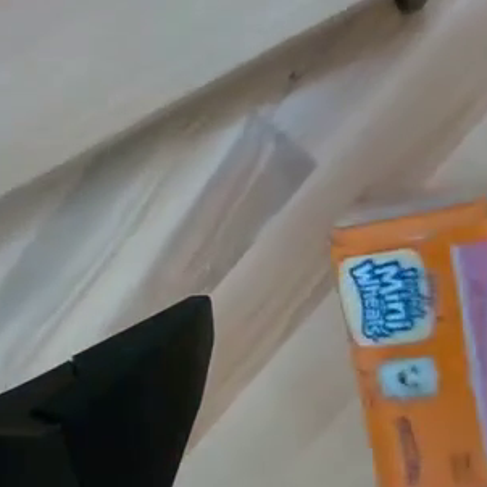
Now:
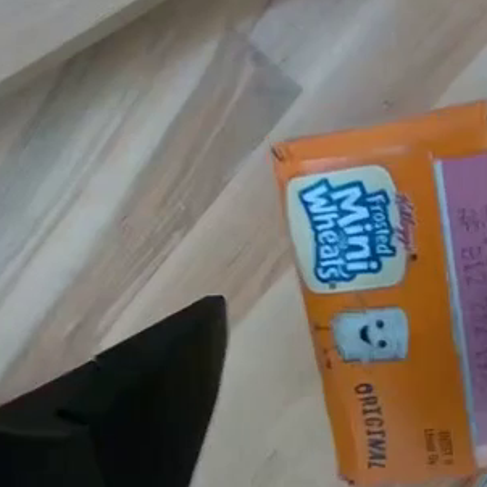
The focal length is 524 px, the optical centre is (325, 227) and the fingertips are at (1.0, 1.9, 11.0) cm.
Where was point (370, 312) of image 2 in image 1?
[406, 360]
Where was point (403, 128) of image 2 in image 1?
[427, 221]
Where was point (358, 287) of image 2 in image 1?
[396, 341]
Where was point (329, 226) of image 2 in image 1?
[373, 295]
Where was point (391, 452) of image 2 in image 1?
[423, 473]
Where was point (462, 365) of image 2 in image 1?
[477, 402]
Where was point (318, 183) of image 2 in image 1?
[364, 262]
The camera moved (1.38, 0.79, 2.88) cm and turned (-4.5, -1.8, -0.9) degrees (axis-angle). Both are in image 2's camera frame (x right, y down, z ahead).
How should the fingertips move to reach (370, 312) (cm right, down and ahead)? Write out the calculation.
Same point in image 1: (406, 360)
Lens distortion: small
With the camera's turn undone = (406, 360) rotated by (4.5, 1.8, 0.9) degrees = (420, 319)
Shift in x = 420 - 370 = 50 px
Pixels from centre = 420 - 325 = 95 px
Depth = (focal length * move right - pixels from centre * move ahead) / shift = (524 * 1.38 - 95 * 2.88) / 50 = (723.12 - 273.6) / 50 = 449.52 / 50 = 9.0 cm
Right of the camera = (x - centre x) * depth / focal length = (370 - 325) * 9.0 / 524 = 0.8 cm
Down from the camera = (y - centre y) * depth / focal length = (312 - 227) * 9.0 / 524 = 1.5 cm
Offset = (right, down, depth) - fingertips = (0.8, 1.5, 9.0) - (1.0, 1.9, 11.0) = (-0.2, -0.4, -2.0) cm
Between the fingers? maybe
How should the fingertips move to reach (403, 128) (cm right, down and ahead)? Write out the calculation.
Same point in image 1: (427, 221)
Lens distortion: small
With the camera's turn undone = (427, 221) rotated by (4.5, 1.8, 0.9) degrees = (445, 181)
Shift in y = 181 - 128 = 53 px
Pixels from centre = 181 - 227 = -46 px
Depth = (focal length * move down - pixels from centre * move ahead) / shift = (524 * 0.79 - (-46) * 2.88) / 53 = (413.96 - (-132.48)) / 53 = 546.44 / 53 = 10.3 cm
Right of the camera = (x - centre x) * depth / focal length = (403 - 325) * 10.3 / 524 = 1.5 cm
Down from the camera = (y - centre y) * depth / focal length = (128 - 227) * 10.3 / 524 = -1.9 cm
Offset = (right, down, depth) - fingertips = (1.5, -1.9, 10.3) - (1.0, 1.9, 11.0) = (0.5, -3.8, -0.7) cm
Between the fingers? no
